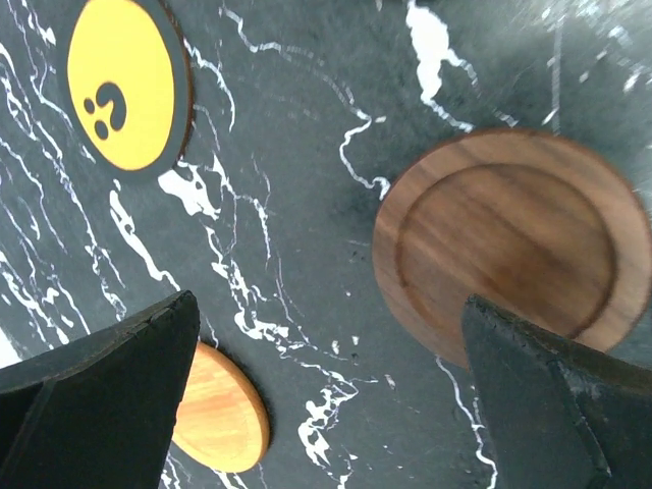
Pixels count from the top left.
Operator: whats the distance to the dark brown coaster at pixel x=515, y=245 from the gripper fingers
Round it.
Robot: Roughly 6cm
